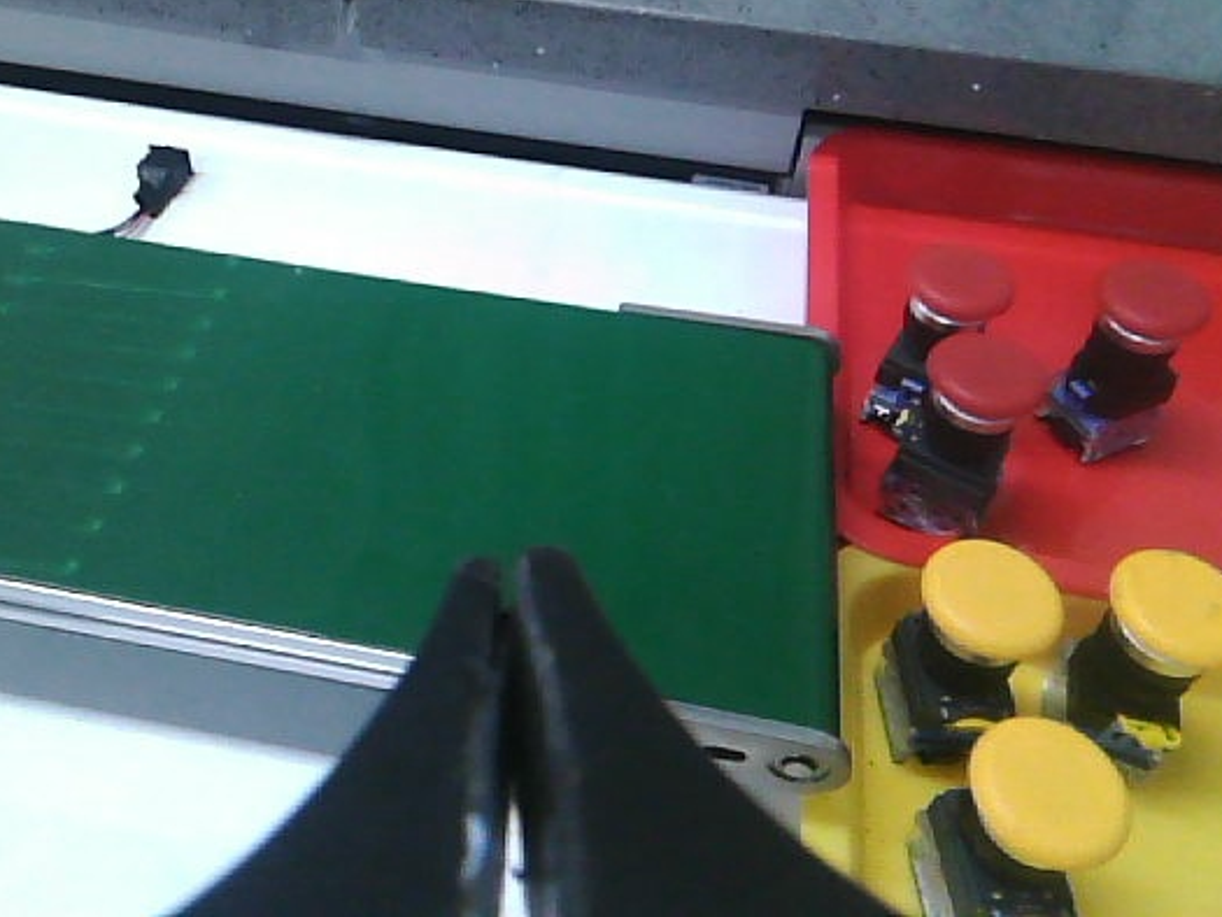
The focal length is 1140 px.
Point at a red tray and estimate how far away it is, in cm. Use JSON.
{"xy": [1062, 212], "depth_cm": 54.9}
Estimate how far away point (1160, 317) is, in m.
0.404
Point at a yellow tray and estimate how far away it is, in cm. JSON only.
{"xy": [1188, 859], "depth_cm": 34.4}
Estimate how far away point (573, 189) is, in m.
0.578
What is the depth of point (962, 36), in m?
0.505
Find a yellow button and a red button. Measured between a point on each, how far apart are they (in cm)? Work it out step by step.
Yellow button: at (1048, 790), depth ≈ 28.3 cm
Red button: at (960, 282), depth ≈ 41.4 cm
Gap across the image ≈ 13.3 cm
Depth gap = 41.4 - 28.3 = 13.1 cm
Straight-line distance = √(gap across the image² + depth gap²) = √(13.3² + 13.1²) = 18.7 cm
